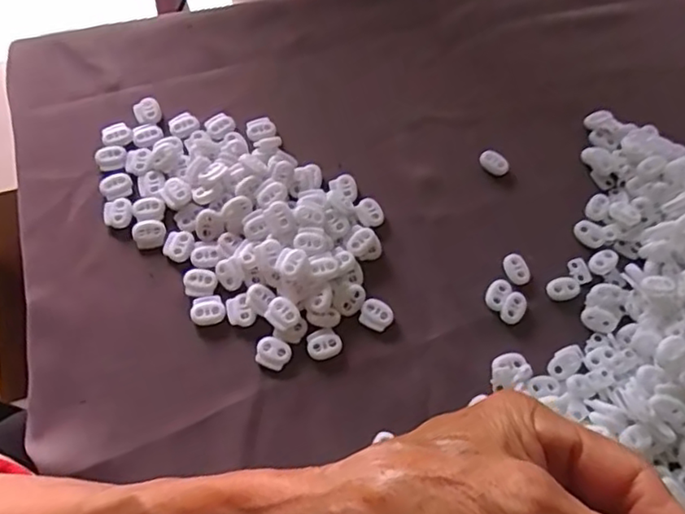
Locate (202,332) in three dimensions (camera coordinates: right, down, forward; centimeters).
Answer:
(-9.1, 4.9, 39.6)

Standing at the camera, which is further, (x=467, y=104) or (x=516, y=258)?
(x=467, y=104)

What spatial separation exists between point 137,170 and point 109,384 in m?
0.154

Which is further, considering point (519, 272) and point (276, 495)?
point (519, 272)

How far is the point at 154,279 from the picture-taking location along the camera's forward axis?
411 mm

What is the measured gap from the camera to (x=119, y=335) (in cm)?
38.8

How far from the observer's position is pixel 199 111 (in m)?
0.464

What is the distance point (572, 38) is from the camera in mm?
502

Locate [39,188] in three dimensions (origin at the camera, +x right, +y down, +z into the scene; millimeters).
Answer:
(-216, -49, 433)

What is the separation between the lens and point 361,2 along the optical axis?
51.4cm

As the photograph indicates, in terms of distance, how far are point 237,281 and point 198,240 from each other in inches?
1.69

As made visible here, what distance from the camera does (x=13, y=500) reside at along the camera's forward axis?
233mm

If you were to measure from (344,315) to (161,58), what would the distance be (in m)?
0.257

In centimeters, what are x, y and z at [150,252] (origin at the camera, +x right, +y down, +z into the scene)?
(-13.3, -0.3, 41.9)

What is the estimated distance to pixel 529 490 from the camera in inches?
6.47

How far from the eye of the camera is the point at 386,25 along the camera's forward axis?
507mm

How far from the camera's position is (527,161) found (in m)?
0.462

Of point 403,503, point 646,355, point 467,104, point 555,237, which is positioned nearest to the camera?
point 403,503

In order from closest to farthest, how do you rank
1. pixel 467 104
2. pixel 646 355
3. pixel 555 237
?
pixel 646 355 → pixel 555 237 → pixel 467 104

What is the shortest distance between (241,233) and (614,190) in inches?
10.85

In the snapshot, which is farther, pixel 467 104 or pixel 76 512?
pixel 467 104

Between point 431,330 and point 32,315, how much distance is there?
0.262 metres

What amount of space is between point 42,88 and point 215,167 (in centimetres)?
16.3
